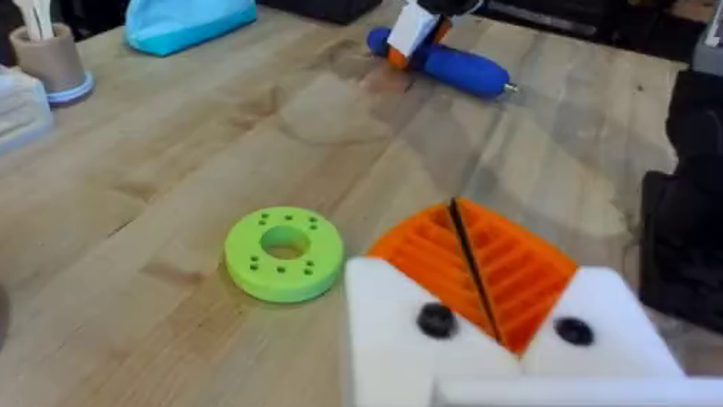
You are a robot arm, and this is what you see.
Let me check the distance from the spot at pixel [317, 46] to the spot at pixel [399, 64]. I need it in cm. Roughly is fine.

13 cm

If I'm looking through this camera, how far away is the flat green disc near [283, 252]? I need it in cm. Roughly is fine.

40 cm

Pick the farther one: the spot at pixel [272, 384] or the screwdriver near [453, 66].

the screwdriver near [453, 66]

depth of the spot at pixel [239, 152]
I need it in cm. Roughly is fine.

51 cm

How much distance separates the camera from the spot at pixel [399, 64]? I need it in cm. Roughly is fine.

68 cm

